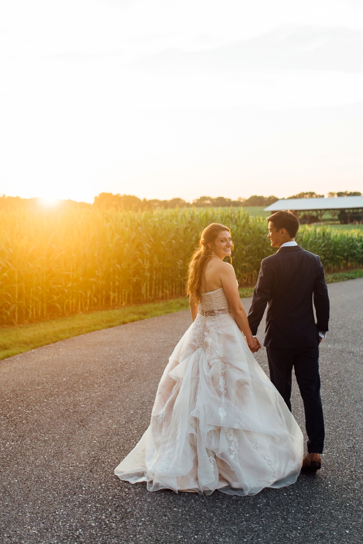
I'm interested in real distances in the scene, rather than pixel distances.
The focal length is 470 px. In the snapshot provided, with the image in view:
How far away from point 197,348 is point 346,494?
4.71ft

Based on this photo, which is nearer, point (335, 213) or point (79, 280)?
point (79, 280)

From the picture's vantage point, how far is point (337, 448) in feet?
12.9

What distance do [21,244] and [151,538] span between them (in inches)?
328

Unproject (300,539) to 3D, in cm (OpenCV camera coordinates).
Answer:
(69, 154, 272)

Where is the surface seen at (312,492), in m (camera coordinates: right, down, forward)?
(0.90, 1.52, 3.24)

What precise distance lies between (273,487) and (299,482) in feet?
0.77

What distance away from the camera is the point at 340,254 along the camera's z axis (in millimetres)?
24125

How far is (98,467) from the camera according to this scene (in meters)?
3.62

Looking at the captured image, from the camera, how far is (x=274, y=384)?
380 centimetres

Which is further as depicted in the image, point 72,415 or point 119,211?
point 119,211

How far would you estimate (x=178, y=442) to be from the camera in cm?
330

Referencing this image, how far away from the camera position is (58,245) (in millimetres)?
10867

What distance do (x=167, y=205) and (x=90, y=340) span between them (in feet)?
29.2

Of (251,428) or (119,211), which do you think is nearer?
(251,428)

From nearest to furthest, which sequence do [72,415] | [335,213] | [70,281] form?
[72,415]
[70,281]
[335,213]

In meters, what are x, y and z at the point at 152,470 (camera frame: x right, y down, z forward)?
(-0.21, 1.40, 3.32)

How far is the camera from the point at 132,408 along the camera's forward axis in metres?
4.88

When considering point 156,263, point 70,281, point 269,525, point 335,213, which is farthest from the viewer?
point 335,213

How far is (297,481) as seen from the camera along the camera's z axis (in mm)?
3422

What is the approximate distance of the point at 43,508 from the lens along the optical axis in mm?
3055

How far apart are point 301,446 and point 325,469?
262 millimetres

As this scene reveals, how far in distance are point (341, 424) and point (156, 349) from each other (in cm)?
356
